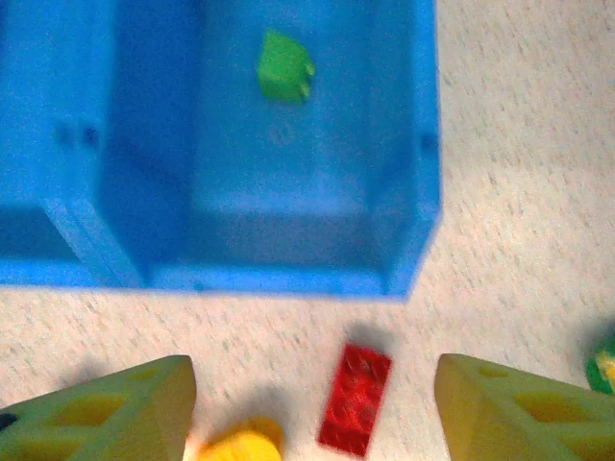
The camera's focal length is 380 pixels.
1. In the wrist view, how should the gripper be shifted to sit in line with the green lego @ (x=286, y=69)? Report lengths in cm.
Left 1.7 centimeters, up 6.0 centimeters
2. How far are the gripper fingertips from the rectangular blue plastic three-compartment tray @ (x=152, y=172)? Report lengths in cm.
15.7 centimeters
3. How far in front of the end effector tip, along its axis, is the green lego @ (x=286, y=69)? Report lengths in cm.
20.2 centimeters
